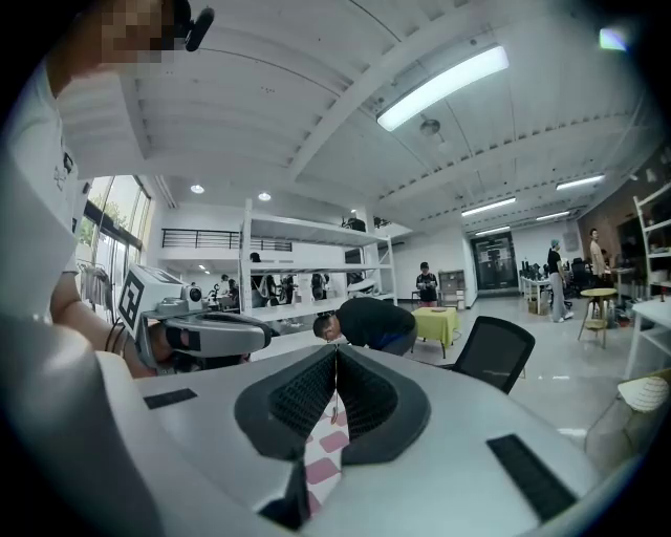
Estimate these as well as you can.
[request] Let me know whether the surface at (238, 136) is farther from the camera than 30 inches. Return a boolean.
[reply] True
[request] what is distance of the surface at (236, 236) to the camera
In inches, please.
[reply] Depth: 256.7 inches.
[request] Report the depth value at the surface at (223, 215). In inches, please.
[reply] It's 240.4 inches away.
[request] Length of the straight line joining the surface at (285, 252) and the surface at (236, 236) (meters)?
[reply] Somewhere around 2.430 meters.
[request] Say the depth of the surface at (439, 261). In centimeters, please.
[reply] It's about 489.9 centimeters away.
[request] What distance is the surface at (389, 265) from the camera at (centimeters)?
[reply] Around 227.3 centimeters.
